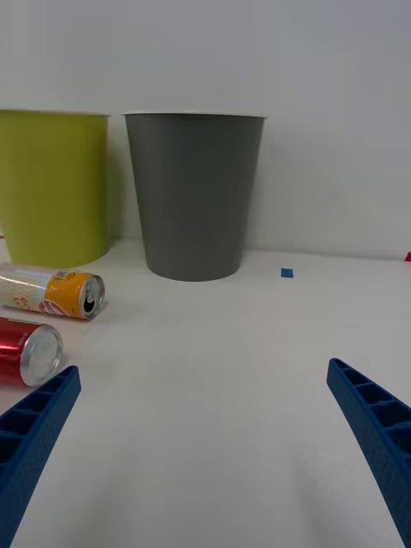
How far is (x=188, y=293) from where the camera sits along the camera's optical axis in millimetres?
467

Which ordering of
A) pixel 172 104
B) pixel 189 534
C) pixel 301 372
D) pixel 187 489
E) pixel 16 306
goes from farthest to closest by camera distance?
pixel 172 104, pixel 16 306, pixel 301 372, pixel 187 489, pixel 189 534

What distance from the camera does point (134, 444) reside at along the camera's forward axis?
0.788ft

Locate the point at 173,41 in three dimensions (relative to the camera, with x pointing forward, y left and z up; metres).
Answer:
(0.532, 0.049, 0.374)

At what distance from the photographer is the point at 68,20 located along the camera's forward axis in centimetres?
54.4

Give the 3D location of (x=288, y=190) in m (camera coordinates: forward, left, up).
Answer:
(0.597, -0.151, 0.150)

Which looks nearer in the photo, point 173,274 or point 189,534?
point 189,534

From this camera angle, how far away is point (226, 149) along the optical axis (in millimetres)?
420

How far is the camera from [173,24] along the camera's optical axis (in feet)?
1.72

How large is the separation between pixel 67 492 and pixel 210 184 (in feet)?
1.17

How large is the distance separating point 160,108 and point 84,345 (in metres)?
0.43

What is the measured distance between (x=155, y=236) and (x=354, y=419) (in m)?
0.41

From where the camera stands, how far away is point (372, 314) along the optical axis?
425mm

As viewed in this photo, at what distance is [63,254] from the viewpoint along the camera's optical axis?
526 millimetres

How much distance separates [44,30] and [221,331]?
578 mm

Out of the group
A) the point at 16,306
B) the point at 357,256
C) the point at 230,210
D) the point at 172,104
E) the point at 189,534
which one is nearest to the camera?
the point at 189,534

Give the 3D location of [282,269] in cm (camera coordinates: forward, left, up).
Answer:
(55.8, -12.9, 0.9)

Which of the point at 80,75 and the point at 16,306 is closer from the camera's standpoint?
the point at 16,306

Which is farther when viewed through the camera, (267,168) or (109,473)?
(267,168)

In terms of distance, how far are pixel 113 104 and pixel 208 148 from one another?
0.28 meters

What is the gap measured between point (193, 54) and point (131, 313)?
427 millimetres

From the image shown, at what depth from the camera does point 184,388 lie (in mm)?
295

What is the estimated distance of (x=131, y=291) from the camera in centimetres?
46.7
